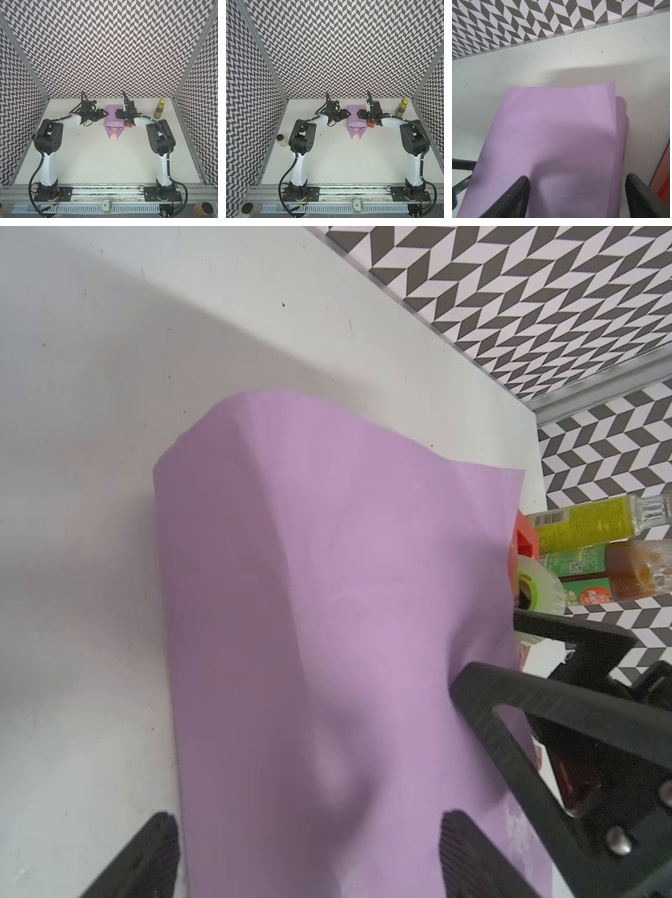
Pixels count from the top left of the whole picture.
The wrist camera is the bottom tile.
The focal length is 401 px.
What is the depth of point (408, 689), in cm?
12.6
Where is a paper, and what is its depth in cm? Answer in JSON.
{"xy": [305, 582], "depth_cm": 10.6}
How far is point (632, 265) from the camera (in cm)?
36.0
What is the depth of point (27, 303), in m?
0.138
